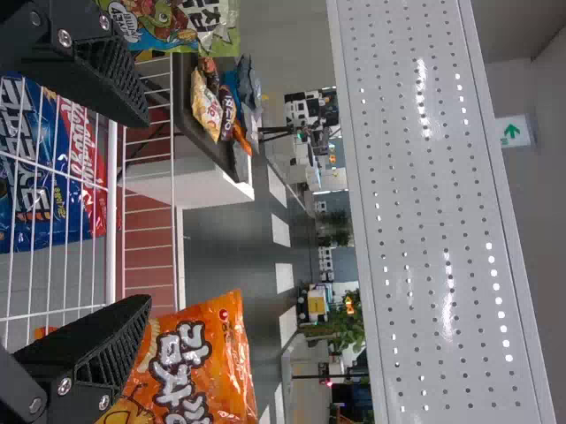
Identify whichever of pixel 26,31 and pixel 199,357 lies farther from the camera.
Pixel 199,357.
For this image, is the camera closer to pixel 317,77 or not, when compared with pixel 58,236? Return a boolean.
False
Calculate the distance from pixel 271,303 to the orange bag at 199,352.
About 4943 millimetres.
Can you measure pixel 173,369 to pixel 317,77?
About 2341 millimetres.
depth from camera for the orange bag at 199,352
About 404 millimetres.
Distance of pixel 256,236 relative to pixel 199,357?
About 4468 millimetres.
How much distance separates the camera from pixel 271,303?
About 5189 millimetres.
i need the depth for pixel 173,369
About 387 millimetres.
